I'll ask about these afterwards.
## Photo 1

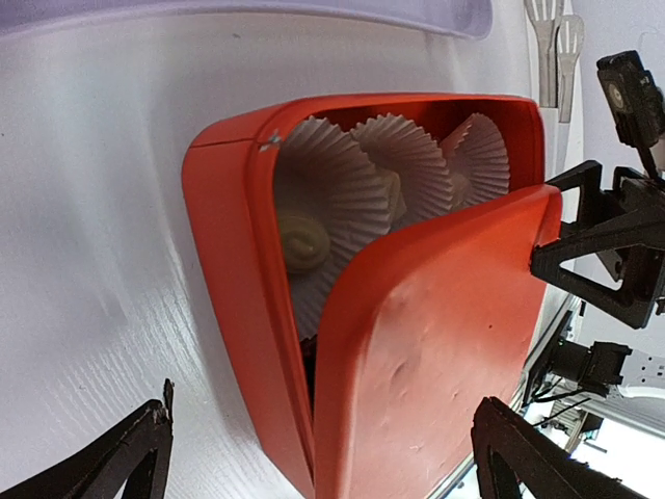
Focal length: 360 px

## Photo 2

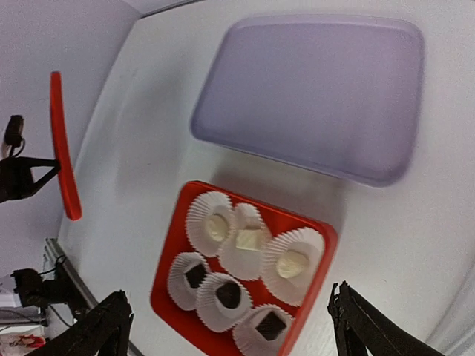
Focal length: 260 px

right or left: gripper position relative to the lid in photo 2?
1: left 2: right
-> 1: left
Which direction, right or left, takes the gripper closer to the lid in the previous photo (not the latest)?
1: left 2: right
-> 2: right
